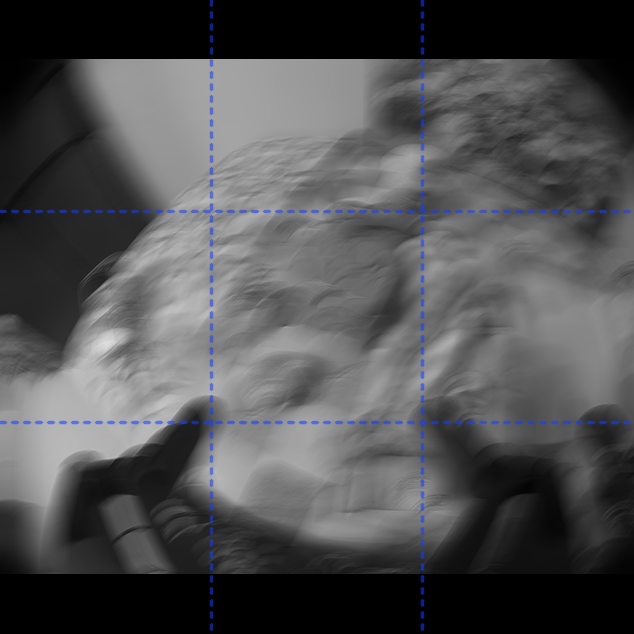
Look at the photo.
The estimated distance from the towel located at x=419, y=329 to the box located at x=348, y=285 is 7.0 centimetres.
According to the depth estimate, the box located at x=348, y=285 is 16.6 centimetres from the camera.
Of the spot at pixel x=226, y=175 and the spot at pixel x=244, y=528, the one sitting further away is the spot at pixel x=226, y=175.
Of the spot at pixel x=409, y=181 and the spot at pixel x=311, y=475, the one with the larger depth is the spot at pixel x=409, y=181.
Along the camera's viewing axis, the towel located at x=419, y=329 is 18.4 centimetres out.
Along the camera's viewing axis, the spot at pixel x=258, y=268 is 28.8 centimetres out.
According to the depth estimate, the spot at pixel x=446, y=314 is 17.9 centimetres from the camera.
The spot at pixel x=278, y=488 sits 18.4 centimetres from the camera.
